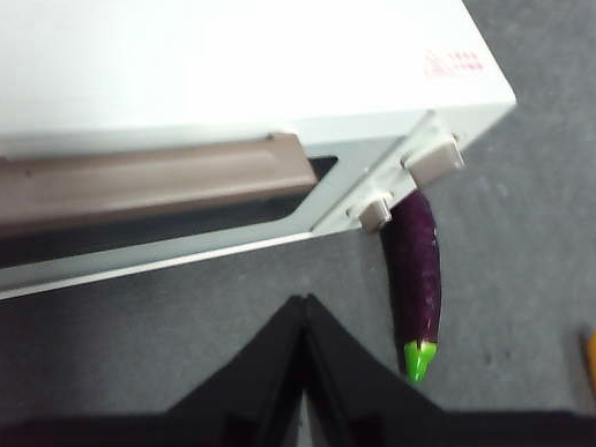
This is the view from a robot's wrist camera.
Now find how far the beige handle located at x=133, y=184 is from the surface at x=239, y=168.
Approx. 4 centimetres
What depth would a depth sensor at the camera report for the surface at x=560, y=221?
Approx. 59 centimetres
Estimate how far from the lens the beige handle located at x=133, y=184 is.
Approx. 21 centimetres
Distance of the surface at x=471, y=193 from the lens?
Approx. 55 centimetres
